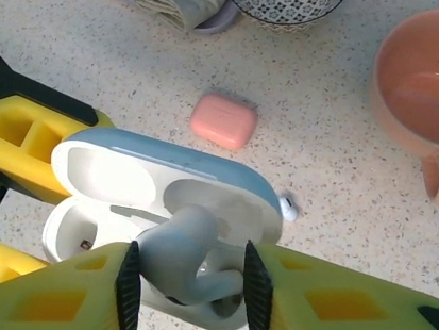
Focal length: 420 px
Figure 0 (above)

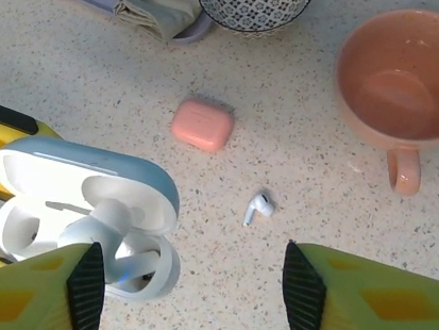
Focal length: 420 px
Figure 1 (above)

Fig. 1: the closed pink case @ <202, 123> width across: 58 mm
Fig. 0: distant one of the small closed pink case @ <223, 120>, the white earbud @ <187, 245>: The small closed pink case
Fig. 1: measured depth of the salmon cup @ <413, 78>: 389 mm
